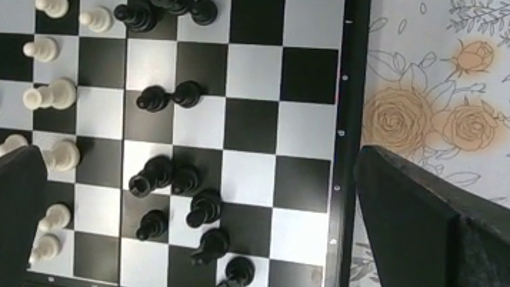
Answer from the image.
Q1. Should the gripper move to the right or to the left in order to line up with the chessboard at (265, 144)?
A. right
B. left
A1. A. right

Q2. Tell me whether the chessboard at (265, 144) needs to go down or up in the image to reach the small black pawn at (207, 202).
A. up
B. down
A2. B. down

